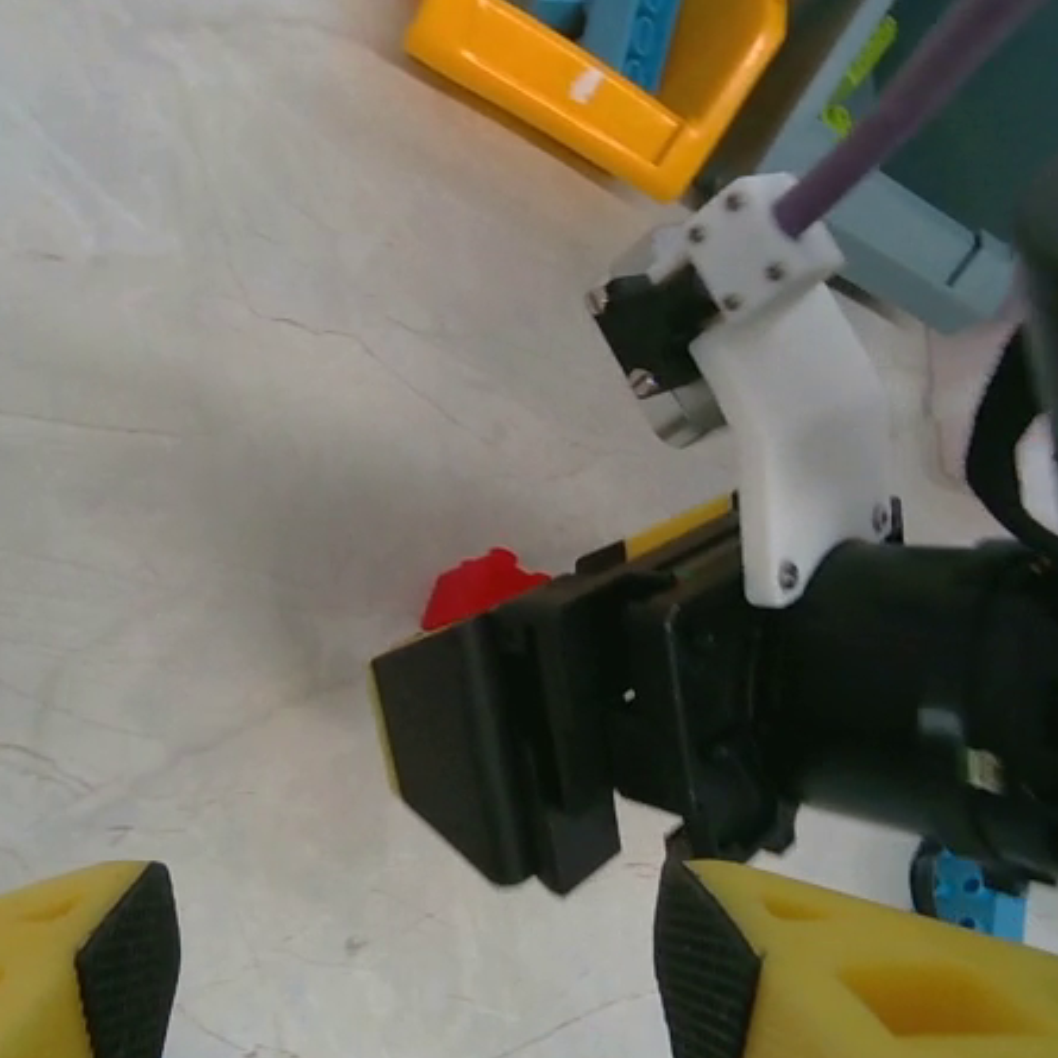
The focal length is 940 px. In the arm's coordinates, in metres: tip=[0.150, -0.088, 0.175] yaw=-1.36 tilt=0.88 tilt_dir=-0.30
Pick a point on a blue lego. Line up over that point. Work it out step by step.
Blue lego: pixel (631, 20)
Where the gripper would land: (72, 867)
Error right in the picture ~ 0.162 m
Error up in the picture ~ 0.299 m
Picture right, in the arm's axes = (cos(yaw), sin(yaw)) = (cos(-1.36), sin(-1.36)) = (0.209, -0.978)
Picture up, in the arm's axes = (-sin(yaw), cos(yaw)) = (0.978, 0.209)
Move = error right * picture right + error up * picture up = 0.162 * (0.209, -0.978) + 0.299 * (0.978, 0.209) = (0.326, -0.096) m
Target = tip + move = (0.150, -0.088) + (0.326, -0.096) = (0.476, -0.184) m
Length of the move = sqrt(0.326**2 + (-0.096)**2) = 0.340 m
Lined up before the move (within 0.02 m)? 0.340 >= 0.02, so no
